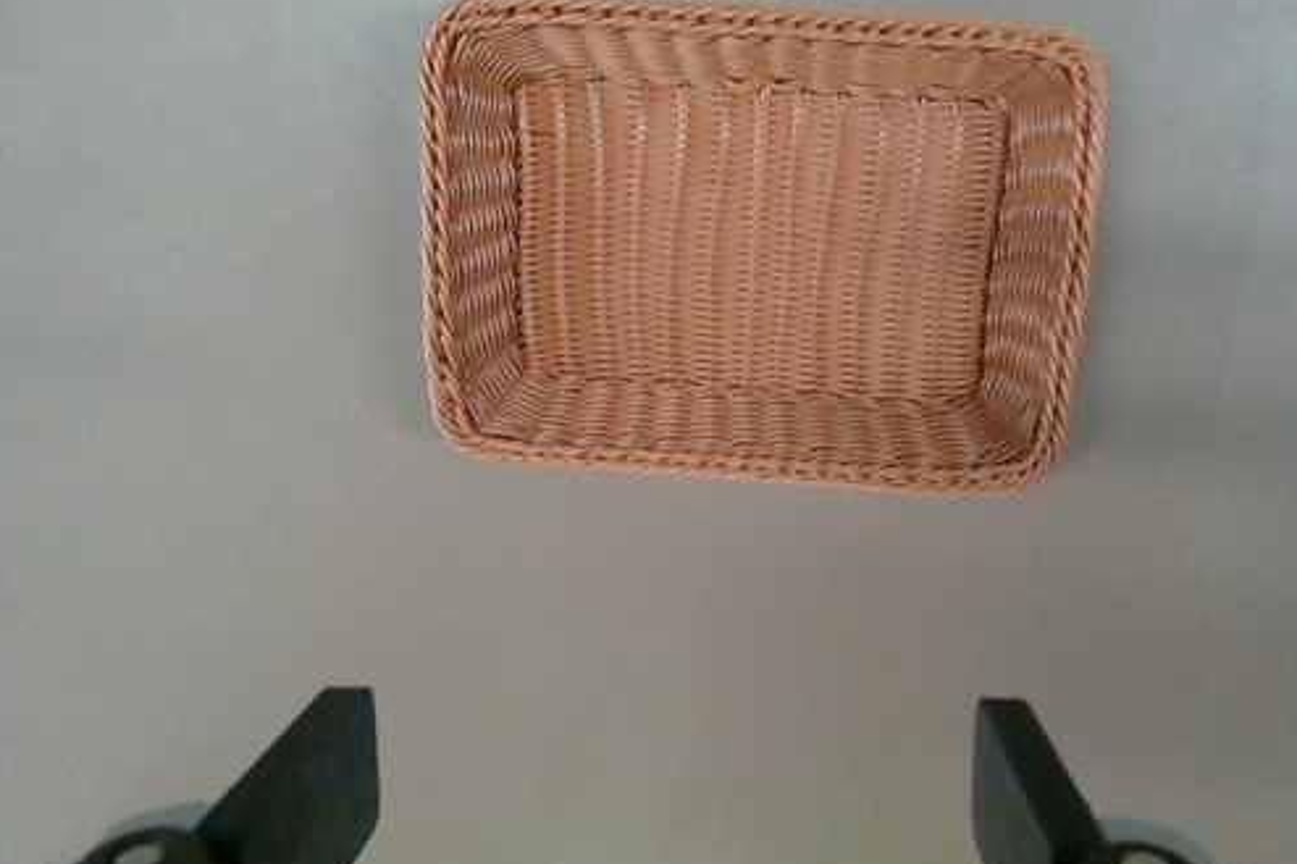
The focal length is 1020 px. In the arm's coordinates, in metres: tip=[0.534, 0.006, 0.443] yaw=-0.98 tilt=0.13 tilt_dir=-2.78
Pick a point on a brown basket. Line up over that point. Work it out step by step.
Brown basket: at (760, 14)
Going straight down, the gripper lands at: (744, 314)
Gap right in the image ≈ 0.012 m
Gap up in the image ≈ 0.159 m
Image right, in the arm's axes = (cos(yaw), sin(yaw)) = (cos(-0.98), sin(-0.98)) = (0.557, -0.830)
Image up, in the arm's axes = (-sin(yaw), cos(yaw)) = (0.830, 0.557)
Move = gap right * image right + gap up * image up = 0.012 * (0.557, -0.830) + 0.159 * (0.830, 0.557) = (0.139, 0.079) m
New position = tip + move = (0.534, 0.006) + (0.139, 0.079) = (0.673, 0.085) m
Distance to move = sqrt(0.139^2 + 0.079^2) = 0.160 m
Already lined up (within 0.02 m)? 0.160 >= 0.02, so no
